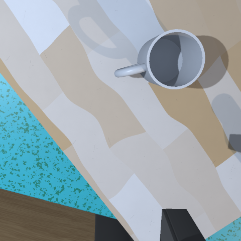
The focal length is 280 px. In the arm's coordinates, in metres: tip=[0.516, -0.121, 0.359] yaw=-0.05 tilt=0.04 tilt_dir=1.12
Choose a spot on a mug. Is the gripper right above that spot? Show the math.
Mug: pixel (169, 60)
Spot straight below the gripper: (94, 107)
Error right in the image ≈ 0.106 m
Error up in the image ≈ 0.068 m
Image right, in the arm's axes = (cos(yaw), sin(yaw)) = (cos(-0.05), sin(-0.05)) = (0.999, -0.050)
Image up, in the arm's axes = (-sin(yaw), cos(yaw)) = (0.050, 0.999)
Move = error right · image right + error up · image up = 0.106 · (0.999, -0.050) + 0.068 · (0.050, 0.999) = (0.109, 0.063) m
Goal = tip + move = (0.516, -0.121) + (0.109, 0.063) = (0.625, -0.058) m
Distance to move = √(0.109² + 0.063²) = 0.126 m
Lined up (within 0.02 m)? 0.126 ≥ 0.02, so no
